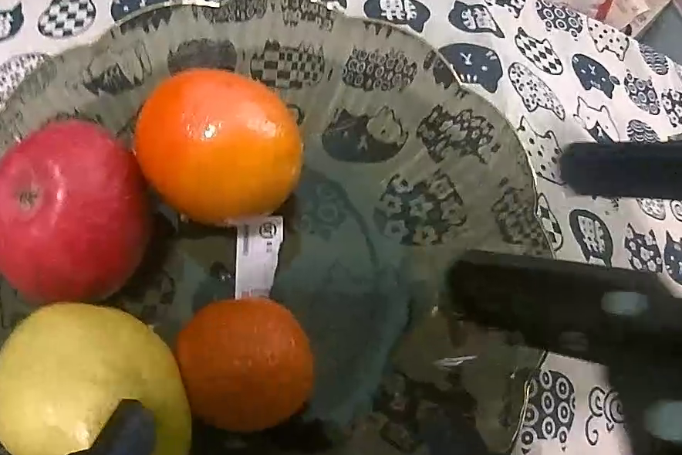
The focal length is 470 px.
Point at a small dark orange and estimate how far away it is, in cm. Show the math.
Position in the image: (244, 364)
Edges: (226, 299), (267, 429)
Size in the image = √((267 − 226)² + (429 − 299)²) = 136 px
True size ≈ 4.5 cm
Distance from the camera = focal length × true size / size in the image = 470 × 4.5 / 136 = 15.6 cm
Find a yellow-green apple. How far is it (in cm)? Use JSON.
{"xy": [75, 387], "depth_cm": 11.8}
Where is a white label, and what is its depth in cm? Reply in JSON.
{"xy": [260, 256], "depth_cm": 20.3}
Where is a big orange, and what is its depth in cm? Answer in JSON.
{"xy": [219, 144], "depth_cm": 15.5}
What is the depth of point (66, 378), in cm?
12.0
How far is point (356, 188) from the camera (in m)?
0.215
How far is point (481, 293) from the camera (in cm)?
10.1
